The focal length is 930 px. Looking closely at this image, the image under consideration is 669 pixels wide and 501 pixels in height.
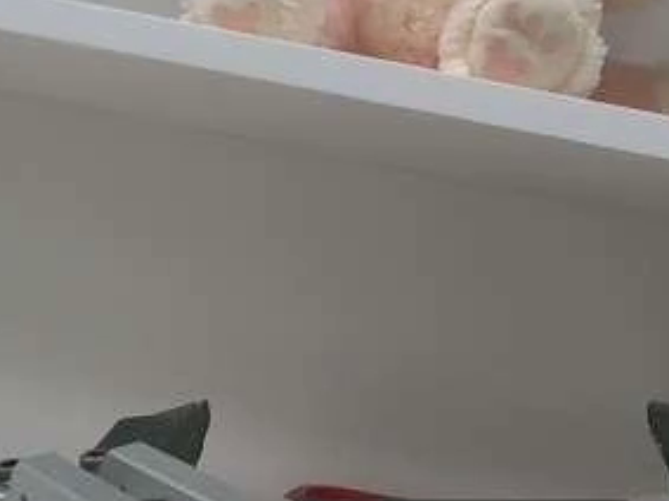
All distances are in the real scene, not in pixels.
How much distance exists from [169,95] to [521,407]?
30.2cm

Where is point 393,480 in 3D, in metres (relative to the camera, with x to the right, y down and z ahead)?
(0.039, 0.150, 0.608)

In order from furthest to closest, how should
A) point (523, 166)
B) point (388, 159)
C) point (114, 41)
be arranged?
point (388, 159), point (523, 166), point (114, 41)

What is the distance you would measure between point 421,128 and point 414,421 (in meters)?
0.251

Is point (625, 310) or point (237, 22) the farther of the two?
point (625, 310)

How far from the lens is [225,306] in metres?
0.616

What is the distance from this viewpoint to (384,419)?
1.999ft

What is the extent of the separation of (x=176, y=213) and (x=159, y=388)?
0.115 meters

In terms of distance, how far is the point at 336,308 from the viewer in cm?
61.2

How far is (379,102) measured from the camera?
374 mm

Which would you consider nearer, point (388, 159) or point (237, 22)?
point (237, 22)

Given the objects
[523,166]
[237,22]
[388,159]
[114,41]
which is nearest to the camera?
[114,41]

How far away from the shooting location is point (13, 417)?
2.045 ft

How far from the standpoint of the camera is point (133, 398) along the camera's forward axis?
619 millimetres

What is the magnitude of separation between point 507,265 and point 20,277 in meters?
0.321

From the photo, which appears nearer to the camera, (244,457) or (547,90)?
(547,90)

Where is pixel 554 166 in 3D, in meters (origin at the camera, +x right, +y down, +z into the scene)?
(0.109, -0.042, 0.451)

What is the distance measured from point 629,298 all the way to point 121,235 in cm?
33.8

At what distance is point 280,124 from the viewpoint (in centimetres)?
50.5

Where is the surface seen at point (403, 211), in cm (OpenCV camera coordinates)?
(4.5, -2.6, 60.9)

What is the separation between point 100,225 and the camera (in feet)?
2.036

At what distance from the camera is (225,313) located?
24.24 inches

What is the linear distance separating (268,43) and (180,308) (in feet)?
0.918
